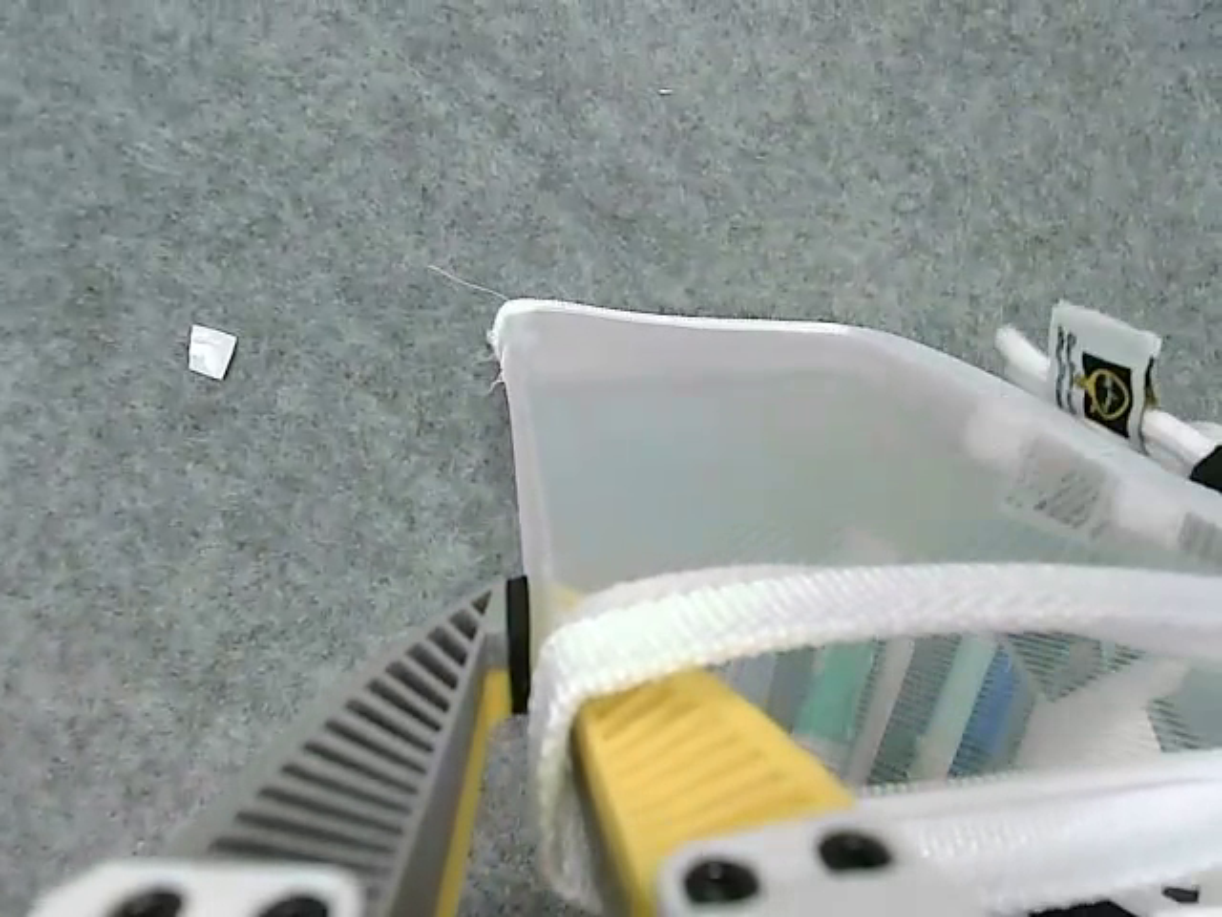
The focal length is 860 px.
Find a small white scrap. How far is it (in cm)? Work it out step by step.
Pixel: (212, 348)
Edges: (201, 375), (216, 328)
Apparent span = sqrt((216 - 201)^2 + (375 - 328)^2) = 49 px
Physical span: about 1.5 cm
Depth = focal length * physical span / apparent span = 860 * 1.5 / 49 = 26.3 cm
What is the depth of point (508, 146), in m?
0.288
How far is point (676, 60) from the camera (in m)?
0.301
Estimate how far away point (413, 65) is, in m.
0.284
